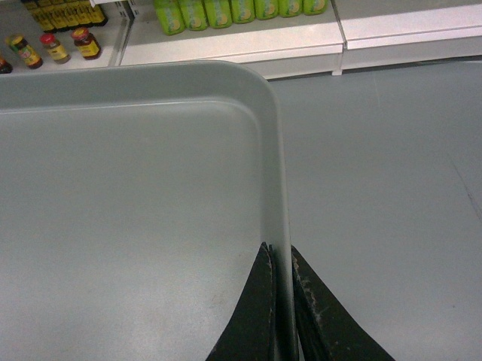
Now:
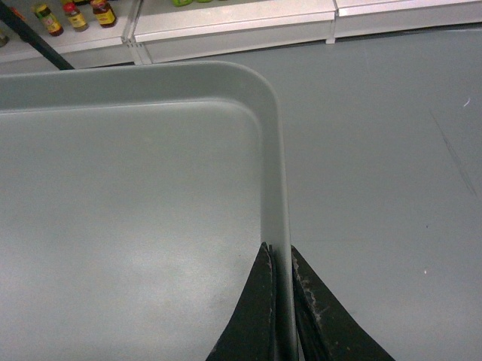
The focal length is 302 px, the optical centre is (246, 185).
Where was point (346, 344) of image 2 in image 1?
on the gripper
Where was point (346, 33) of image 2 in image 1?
[354, 65]
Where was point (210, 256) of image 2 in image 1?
moved
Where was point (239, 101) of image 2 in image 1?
moved
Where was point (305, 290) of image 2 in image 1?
on the gripper
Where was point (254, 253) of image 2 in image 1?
moved
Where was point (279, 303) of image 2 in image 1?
on the gripper
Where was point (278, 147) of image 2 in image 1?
moved
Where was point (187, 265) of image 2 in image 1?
moved
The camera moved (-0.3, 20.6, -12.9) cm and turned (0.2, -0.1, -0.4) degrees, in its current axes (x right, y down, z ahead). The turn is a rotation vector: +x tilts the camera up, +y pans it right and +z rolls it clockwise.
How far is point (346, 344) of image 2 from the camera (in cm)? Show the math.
Match in image 1: it moves with the camera, so can't triangulate
Depth by eye ≈ 6.1 cm
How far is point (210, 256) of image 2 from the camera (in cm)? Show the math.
Match in image 1: it moved, so can't triangulate
Depth by eye ≈ 10.6 cm
